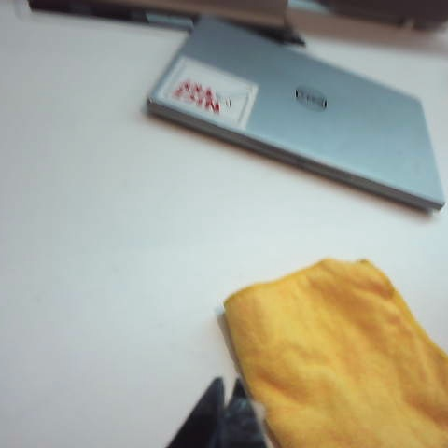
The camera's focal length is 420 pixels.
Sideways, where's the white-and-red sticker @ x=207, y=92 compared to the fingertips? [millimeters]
Best guess: 59mm to the left.
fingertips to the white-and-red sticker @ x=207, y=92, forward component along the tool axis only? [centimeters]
39.3cm or so.
